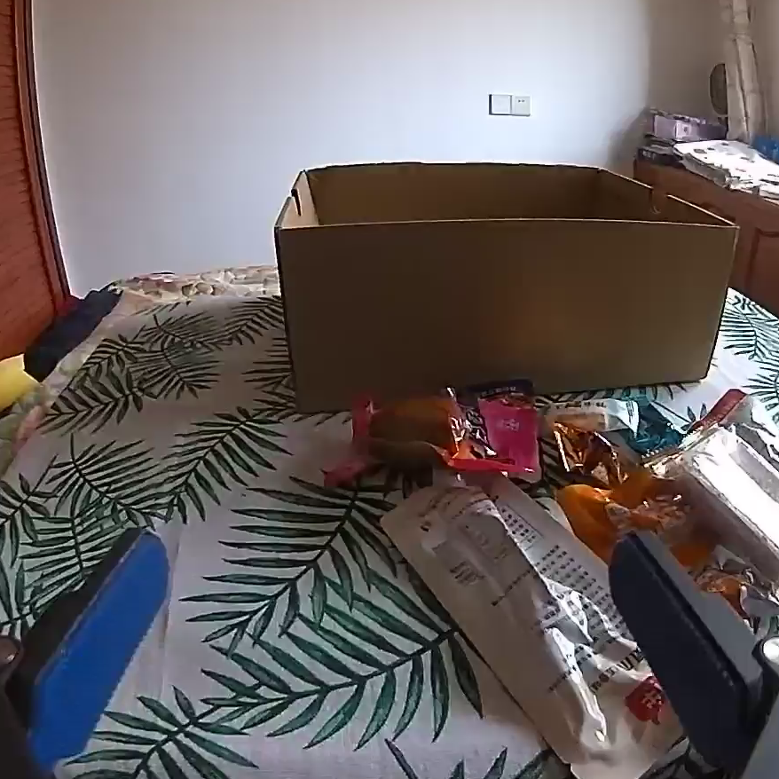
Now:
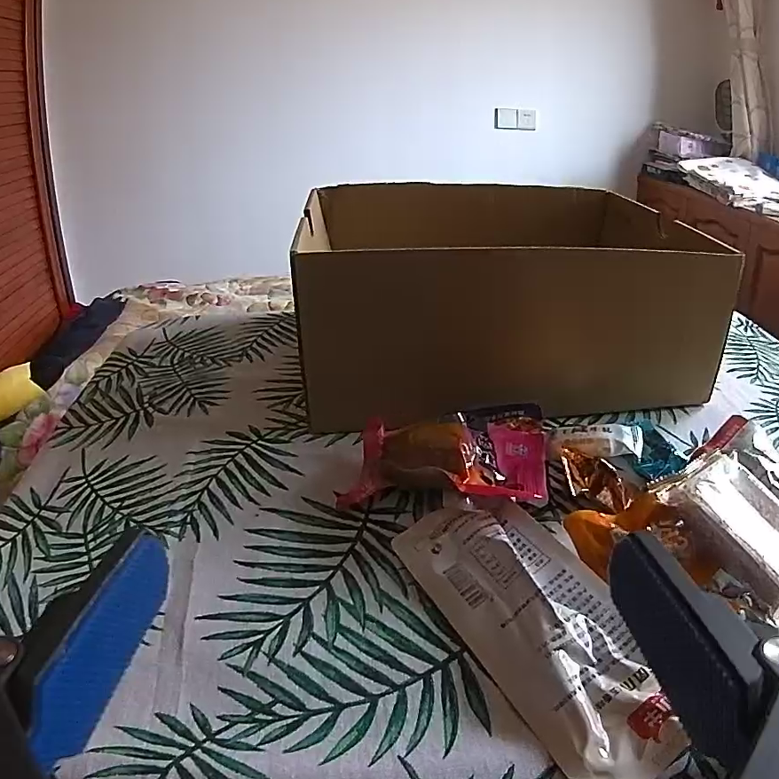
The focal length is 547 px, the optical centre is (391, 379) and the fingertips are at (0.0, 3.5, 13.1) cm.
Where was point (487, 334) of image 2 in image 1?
[477, 309]
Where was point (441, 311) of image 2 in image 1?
[429, 285]
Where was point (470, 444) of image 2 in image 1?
[460, 418]
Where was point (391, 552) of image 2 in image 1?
[380, 530]
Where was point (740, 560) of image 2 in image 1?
[740, 534]
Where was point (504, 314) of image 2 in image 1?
[493, 287]
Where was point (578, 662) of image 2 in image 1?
[573, 641]
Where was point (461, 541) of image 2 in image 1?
[451, 518]
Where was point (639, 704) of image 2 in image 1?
[637, 684]
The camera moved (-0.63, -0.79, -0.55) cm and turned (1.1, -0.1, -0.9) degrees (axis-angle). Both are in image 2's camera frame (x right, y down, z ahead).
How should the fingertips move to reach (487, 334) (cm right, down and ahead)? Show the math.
Same point in image 1: (477, 309)
Lens distortion: too large to triangulate
Depth ≈ 32.5 cm
Right of the camera = (x − centre x) × depth ÷ focal length = (487 − 391) × 32.5 ÷ 547 = 5.7 cm
Down from the camera = (y − centre y) × depth ÷ focal length = (334 − 379) × 32.5 ÷ 547 = -2.7 cm
Offset = (right, down, depth) − fingertips = (5.7, -2.7, 32.5) − (0.0, 3.5, 13.1) = (5.7, -6.2, 19.4) cm
Would the fingertips close on that exact spot? no
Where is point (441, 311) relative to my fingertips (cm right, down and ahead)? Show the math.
Same point in image 1: (429, 285)
Lens distortion: too large to triangulate
Depth ≈ 31.4 cm
Right of the camera = (x − centre x) × depth ÷ focal length = (441 − 391) × 31.4 ÷ 547 = 2.9 cm
Down from the camera = (y − centre y) × depth ÷ focal length = (311 − 379) × 31.4 ÷ 547 = -3.9 cm
Offset = (right, down, depth) − fingertips = (2.9, -3.9, 31.4) − (0.0, 3.5, 13.1) = (2.9, -7.4, 18.3) cm
Would the fingertips close on that exact spot? no
